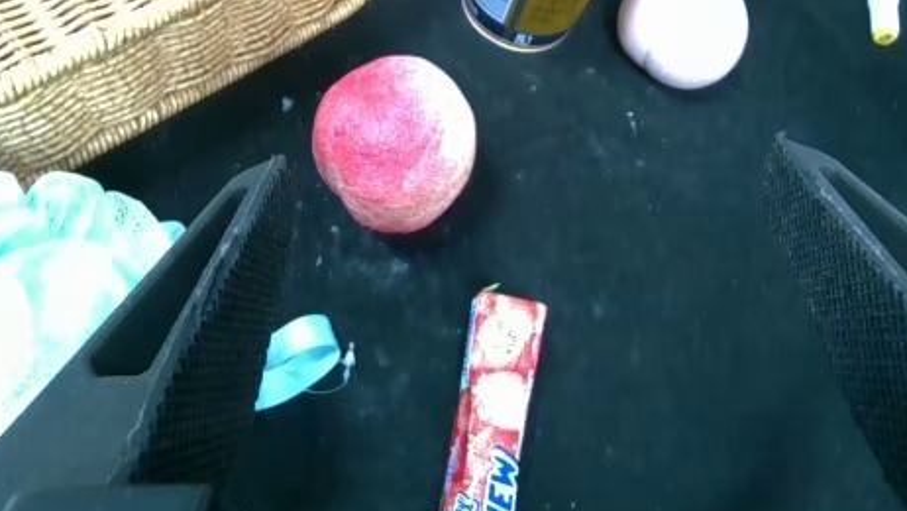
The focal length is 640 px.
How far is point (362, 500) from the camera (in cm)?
24.1
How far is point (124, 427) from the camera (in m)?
0.07
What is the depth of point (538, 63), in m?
0.34
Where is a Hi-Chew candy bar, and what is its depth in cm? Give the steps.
Location: (509, 319)
Edge pixels: (458, 412), (526, 423)
Size in pixels = sqrt((526 - 458)^2 + (423 - 412)^2) = 69 px
Actual size ≈ 2.7 cm
Depth = focal length * actual size / size in pixels = 640 * 2.7 / 69 = 25.0 cm
